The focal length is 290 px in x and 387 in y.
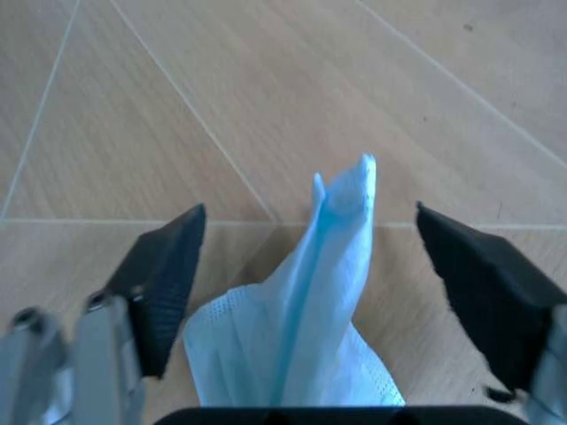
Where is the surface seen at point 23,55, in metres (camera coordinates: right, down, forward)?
(-0.226, -0.105, 0.249)

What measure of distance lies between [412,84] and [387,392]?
0.148m

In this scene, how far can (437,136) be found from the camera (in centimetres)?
18.0

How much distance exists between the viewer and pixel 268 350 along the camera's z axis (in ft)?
0.453

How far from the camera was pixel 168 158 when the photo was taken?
0.200 m

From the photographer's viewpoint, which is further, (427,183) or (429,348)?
(427,183)

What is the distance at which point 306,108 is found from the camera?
19.8 centimetres

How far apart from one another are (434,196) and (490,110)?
0.062 metres

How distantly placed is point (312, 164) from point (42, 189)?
7.66 inches

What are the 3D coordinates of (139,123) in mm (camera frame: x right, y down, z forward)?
(-105, -51, 212)

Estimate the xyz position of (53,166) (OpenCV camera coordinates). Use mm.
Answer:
(-169, -27, 210)

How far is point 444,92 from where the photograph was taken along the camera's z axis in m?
0.189

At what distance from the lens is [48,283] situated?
182mm

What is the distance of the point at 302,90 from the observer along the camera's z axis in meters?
0.203

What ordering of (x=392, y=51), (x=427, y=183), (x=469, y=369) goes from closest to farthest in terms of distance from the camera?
(x=469, y=369) → (x=427, y=183) → (x=392, y=51)

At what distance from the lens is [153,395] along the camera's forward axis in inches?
6.07

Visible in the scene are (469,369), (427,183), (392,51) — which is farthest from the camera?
(392,51)

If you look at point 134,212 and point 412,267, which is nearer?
point 412,267

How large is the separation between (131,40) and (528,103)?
0.972 feet

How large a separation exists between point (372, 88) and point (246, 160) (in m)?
0.095

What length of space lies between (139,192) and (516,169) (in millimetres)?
240

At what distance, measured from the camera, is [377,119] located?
189 millimetres

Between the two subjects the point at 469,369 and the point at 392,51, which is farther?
the point at 392,51
